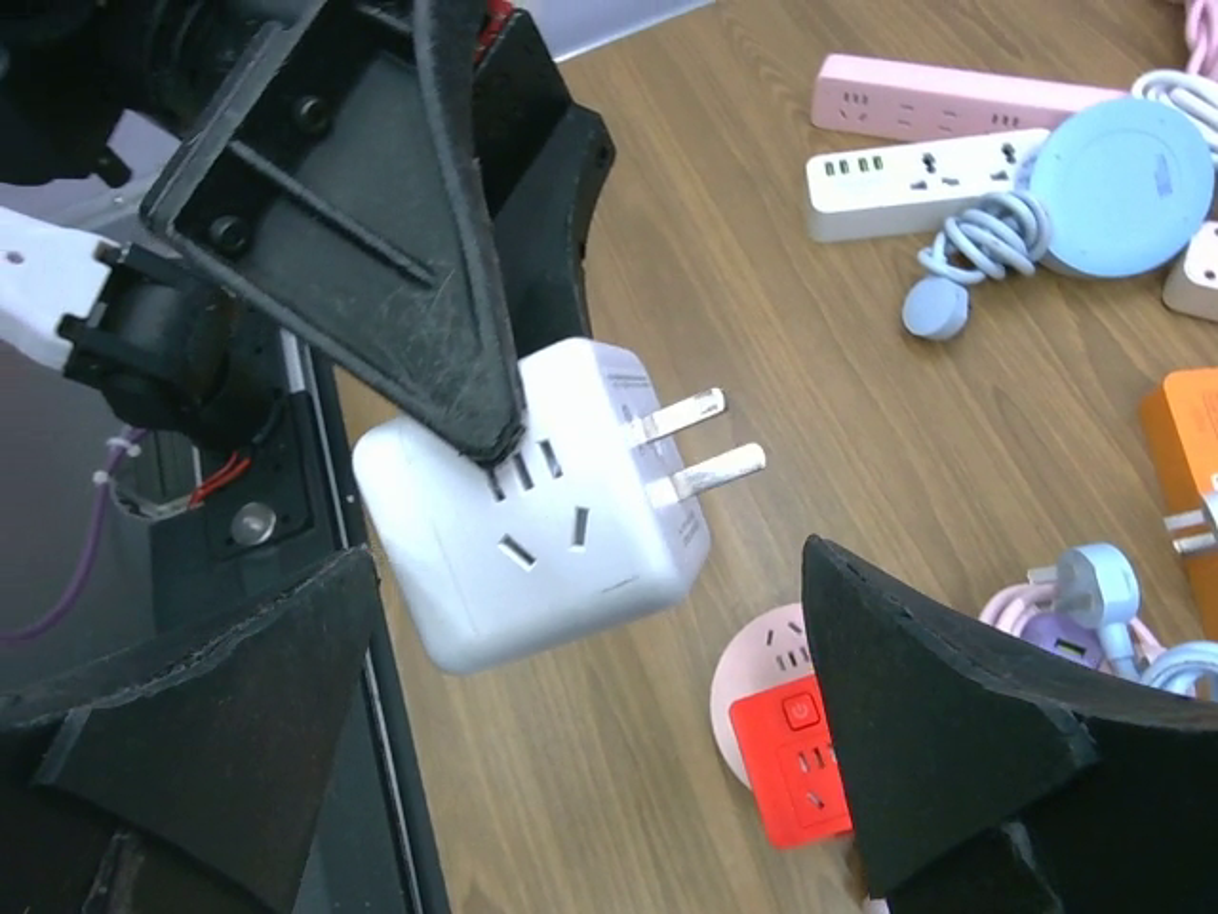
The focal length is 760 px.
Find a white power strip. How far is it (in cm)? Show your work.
Position in the image: (882, 191)
Endpoints: (809, 201), (1015, 175)
Span in pixels = sqrt((1015 - 809)^2 + (201 - 175)^2) = 208 px
Real span: about 12.8 cm
Depth = focal length * real span / span in pixels = 760 * 12.8 / 208 = 46.8 cm
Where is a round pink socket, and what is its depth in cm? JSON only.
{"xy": [767, 655], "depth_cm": 38.1}
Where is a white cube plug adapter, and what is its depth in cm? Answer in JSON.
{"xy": [518, 560], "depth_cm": 14.9}
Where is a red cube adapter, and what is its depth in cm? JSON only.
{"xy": [781, 724], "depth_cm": 30.8}
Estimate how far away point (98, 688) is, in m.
0.084
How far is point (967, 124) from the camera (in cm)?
49.9
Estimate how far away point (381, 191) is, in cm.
15.3
